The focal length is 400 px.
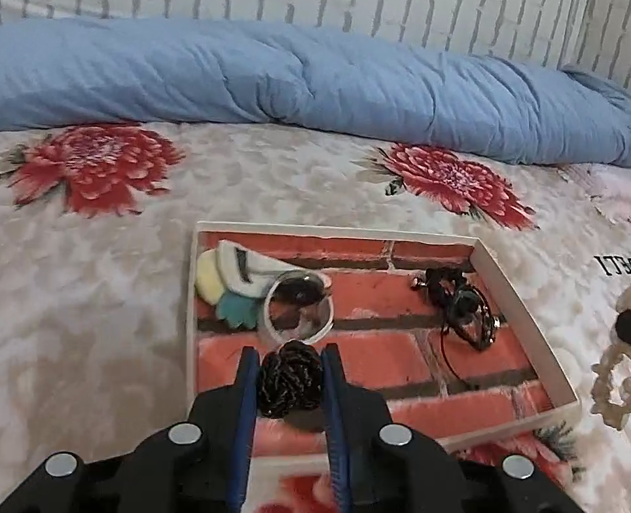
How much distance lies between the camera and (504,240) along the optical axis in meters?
0.518

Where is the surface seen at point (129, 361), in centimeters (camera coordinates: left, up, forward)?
(14.2, -8.1, 28.1)

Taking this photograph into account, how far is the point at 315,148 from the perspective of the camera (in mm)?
644

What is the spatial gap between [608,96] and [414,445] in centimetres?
119.5

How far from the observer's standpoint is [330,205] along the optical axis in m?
0.512

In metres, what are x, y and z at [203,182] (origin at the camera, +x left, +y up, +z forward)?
(0.144, 0.097, 0.504)

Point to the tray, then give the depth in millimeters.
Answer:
(389, 364), 336 millimeters

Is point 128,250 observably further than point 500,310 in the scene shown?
No

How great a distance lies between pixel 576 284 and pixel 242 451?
565 mm

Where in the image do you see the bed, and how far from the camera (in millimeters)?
(27,301), 295 millimeters

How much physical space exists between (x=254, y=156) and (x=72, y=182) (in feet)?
0.870

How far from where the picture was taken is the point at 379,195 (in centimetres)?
56.2

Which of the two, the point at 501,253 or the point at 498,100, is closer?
the point at 501,253

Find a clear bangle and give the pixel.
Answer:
[298,309]

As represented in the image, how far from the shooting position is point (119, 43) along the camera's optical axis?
1.912 feet

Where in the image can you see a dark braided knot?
(290, 387)

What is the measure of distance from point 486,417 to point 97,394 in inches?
12.32

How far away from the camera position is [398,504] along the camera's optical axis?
2.55 inches

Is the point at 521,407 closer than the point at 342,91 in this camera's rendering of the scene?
Yes

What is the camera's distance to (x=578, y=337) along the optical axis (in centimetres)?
40.0

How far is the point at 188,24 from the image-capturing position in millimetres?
722
